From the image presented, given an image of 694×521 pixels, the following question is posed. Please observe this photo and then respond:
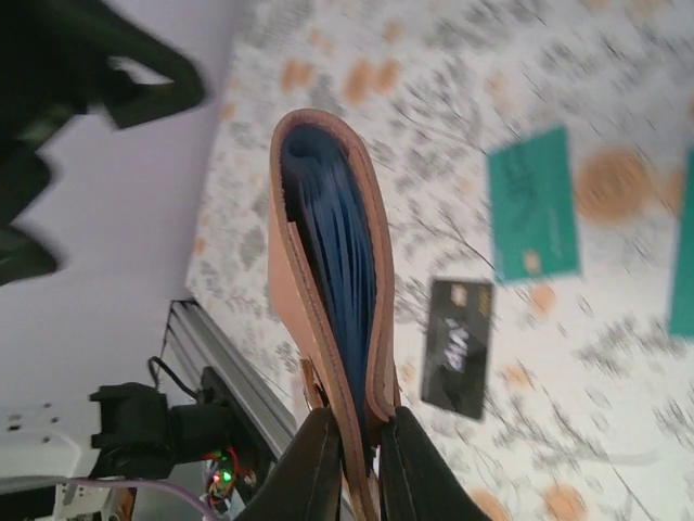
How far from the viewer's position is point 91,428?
0.432 metres

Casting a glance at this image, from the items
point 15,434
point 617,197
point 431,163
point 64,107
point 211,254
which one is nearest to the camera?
point 64,107

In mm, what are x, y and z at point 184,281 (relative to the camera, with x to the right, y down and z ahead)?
(-274, 36, 793)

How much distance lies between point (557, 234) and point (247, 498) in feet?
1.348

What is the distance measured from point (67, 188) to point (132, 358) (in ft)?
0.968

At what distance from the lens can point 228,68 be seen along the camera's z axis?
706 millimetres

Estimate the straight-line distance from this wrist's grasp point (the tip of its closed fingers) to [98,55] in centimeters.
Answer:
17.8

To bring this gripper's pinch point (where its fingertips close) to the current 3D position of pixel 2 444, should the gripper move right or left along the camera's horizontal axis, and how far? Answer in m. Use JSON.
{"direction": "left", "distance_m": 0.292}

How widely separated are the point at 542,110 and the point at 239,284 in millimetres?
421

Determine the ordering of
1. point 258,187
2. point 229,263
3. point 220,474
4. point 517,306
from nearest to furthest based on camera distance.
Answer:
point 517,306, point 220,474, point 258,187, point 229,263

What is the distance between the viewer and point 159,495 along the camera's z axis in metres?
0.715

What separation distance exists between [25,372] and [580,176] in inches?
30.74

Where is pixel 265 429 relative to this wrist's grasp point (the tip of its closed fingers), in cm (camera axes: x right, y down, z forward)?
(-8.9, 14.0, 38.7)

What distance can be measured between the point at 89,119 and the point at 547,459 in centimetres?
67.8

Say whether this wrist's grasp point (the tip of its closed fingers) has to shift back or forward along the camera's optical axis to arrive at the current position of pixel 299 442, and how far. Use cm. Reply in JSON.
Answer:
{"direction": "back", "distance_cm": 1.9}

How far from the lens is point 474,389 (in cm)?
28.4

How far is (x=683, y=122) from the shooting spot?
0.207 m

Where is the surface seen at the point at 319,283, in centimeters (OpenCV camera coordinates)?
(-0.5, 0.4, 8.9)

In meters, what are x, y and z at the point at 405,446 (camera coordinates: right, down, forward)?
(0.009, 0.029, 0.072)

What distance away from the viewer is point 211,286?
659mm

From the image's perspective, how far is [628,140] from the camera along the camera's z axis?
0.226 meters

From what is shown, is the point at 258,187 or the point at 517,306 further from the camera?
the point at 258,187

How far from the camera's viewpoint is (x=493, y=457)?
10.53 inches

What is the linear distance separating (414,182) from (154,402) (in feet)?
1.143

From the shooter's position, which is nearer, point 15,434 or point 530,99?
point 530,99

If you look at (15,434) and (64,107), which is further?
(15,434)

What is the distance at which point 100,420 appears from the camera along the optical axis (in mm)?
441
